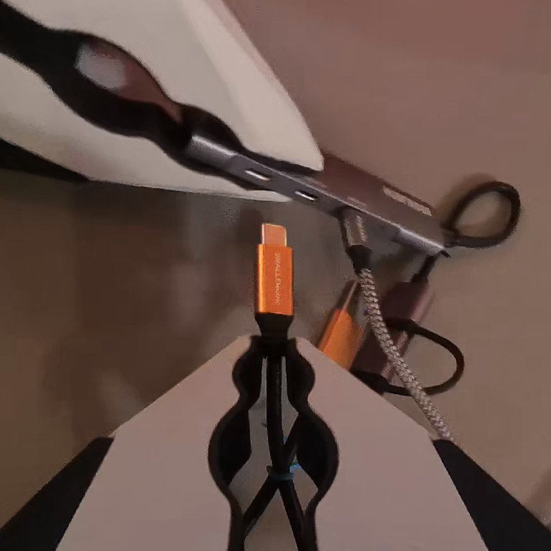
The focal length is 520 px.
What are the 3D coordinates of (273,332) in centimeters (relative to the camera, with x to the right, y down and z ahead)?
(-0.1, 1.8, 14.7)

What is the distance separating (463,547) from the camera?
6.8 cm

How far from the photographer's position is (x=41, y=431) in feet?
0.50

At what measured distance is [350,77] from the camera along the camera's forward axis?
0.786 feet

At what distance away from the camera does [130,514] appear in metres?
0.07

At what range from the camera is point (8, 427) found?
15.1 cm

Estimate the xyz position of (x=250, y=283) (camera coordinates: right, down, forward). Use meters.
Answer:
(-0.010, 0.006, 0.193)

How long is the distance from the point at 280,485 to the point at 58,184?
0.405 ft

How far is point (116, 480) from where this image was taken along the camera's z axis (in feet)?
0.27

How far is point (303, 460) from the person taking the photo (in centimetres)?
10.4

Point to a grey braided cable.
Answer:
(387, 345)

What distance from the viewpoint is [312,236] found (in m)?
0.21

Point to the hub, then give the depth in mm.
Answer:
[367,198], 186 mm
